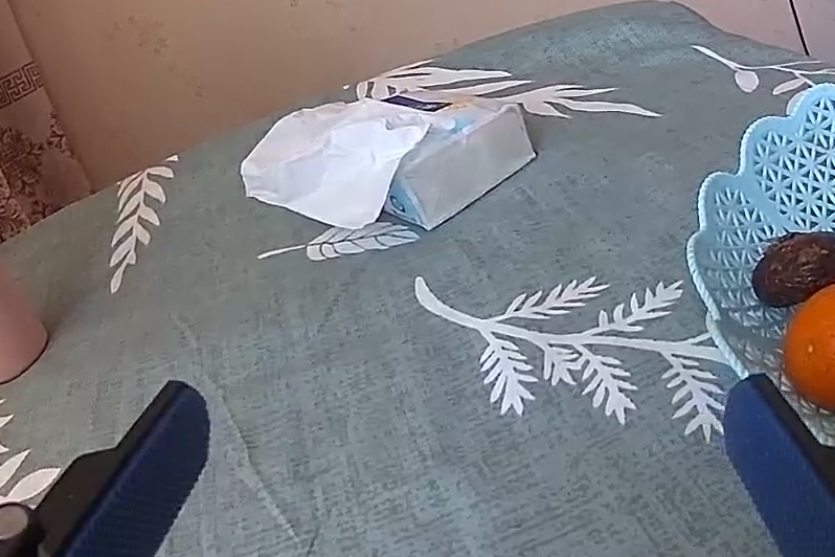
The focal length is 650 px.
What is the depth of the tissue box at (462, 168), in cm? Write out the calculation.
Actual size ≈ 5.2 cm
Edge pixels: (433, 129), (483, 197)
Size in the image = sqrt((483 - 433)^2 + (197 - 129)^2) = 84 px
Depth = focal length * actual size / size in the image = 650 * 5.2 / 84 = 40.2 cm
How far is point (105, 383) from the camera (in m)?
0.32
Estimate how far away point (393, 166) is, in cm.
34.7
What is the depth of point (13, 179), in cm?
93.0
